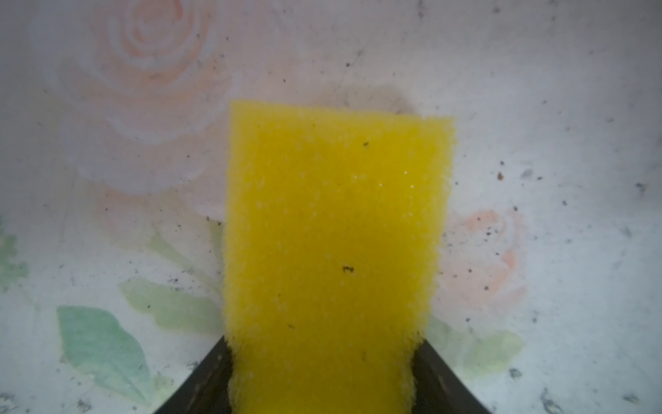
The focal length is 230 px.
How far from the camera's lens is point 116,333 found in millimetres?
102

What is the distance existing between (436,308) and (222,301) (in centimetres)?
9.2

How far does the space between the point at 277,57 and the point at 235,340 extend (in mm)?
99

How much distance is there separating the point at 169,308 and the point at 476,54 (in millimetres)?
159

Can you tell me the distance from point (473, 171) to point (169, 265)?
13.1 cm

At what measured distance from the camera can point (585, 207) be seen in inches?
3.69

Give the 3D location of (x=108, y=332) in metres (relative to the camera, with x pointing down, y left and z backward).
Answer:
(0.055, 0.095, -0.102)

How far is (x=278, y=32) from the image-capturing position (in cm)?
8.8

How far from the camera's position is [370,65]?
3.51 inches

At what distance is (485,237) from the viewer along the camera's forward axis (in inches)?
3.76

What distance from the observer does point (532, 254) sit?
9.6cm

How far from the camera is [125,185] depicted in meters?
0.10

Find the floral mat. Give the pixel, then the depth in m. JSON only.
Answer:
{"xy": [107, 178], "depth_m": 0.095}

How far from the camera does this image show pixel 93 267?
9.9cm

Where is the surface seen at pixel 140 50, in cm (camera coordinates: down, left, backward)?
(-5.5, 7.1, -9.0)
